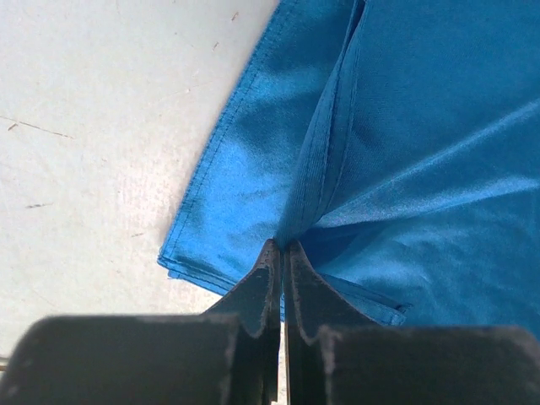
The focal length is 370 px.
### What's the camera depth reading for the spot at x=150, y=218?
8.3 inches

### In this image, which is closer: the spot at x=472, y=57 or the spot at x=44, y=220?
The spot at x=472, y=57

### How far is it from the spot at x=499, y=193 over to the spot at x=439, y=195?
1.2 inches

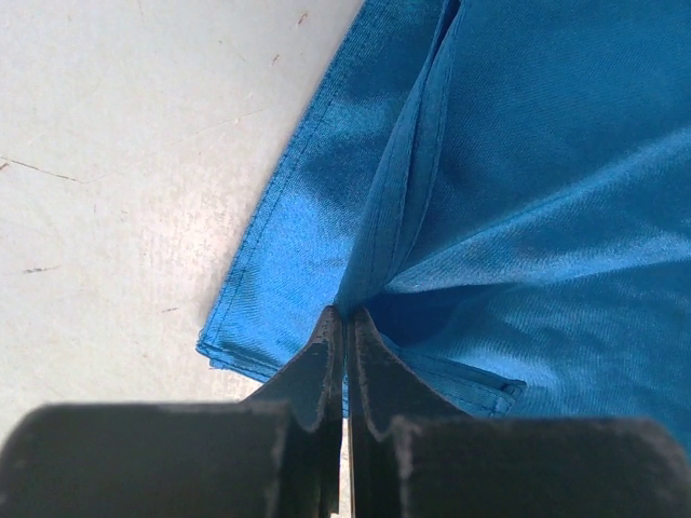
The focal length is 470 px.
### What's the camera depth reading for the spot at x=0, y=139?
6.7 inches

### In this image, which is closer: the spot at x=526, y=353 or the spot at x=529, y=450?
The spot at x=529, y=450

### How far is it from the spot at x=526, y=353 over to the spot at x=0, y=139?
8.8 inches

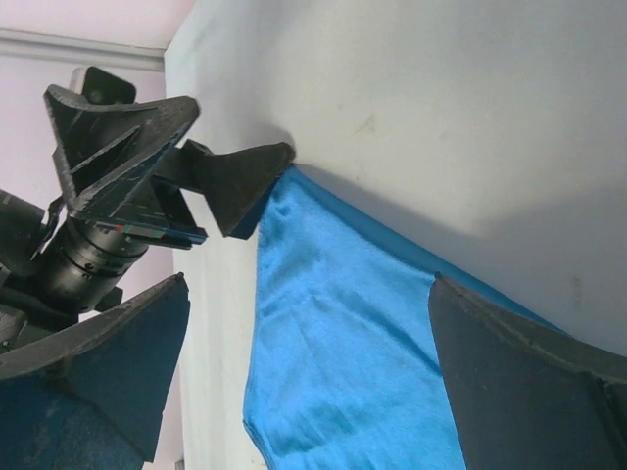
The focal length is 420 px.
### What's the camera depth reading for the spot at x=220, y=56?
15.9 inches

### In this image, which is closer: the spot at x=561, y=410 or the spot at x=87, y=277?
The spot at x=561, y=410

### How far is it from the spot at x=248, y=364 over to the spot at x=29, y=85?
21.5 inches

